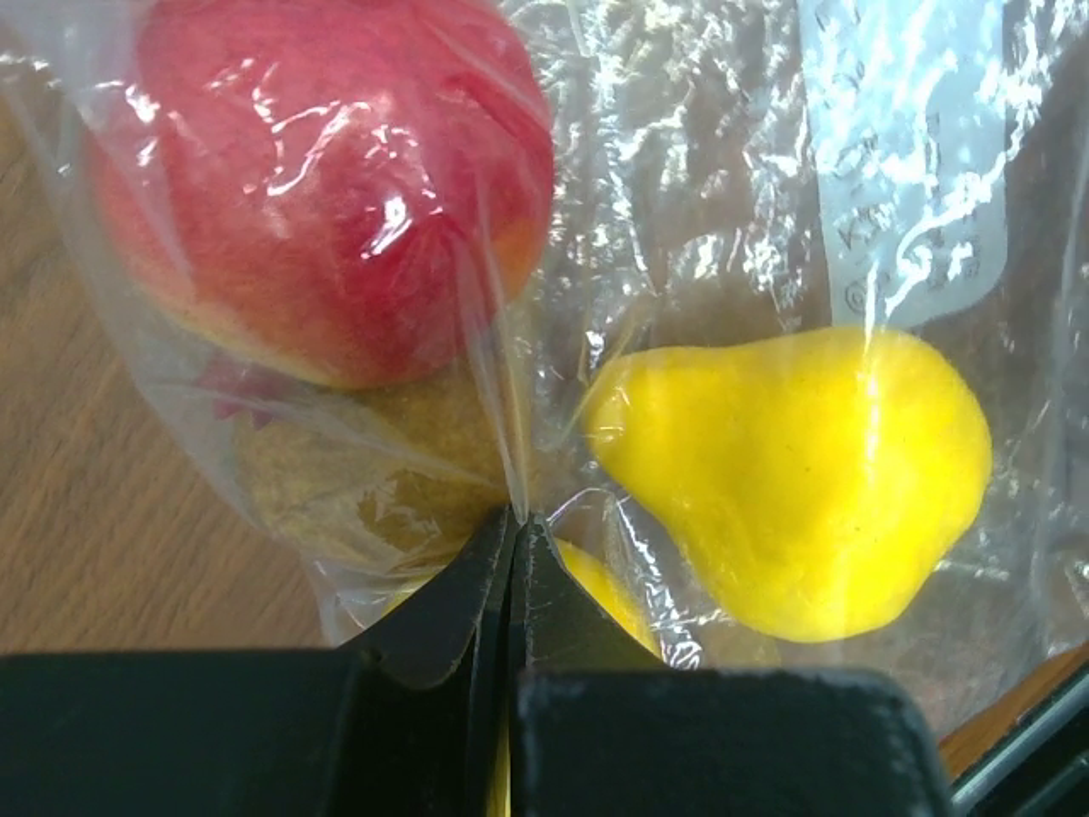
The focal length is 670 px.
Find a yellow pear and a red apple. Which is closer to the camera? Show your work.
Yellow pear: pixel (800, 485), depth ≈ 13.5 cm
Red apple: pixel (324, 171), depth ≈ 10.9 cm
Comparison: 10.9 < 13.5
Closer: red apple
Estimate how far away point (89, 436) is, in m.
0.168
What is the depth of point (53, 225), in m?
0.150
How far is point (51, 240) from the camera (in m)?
0.151
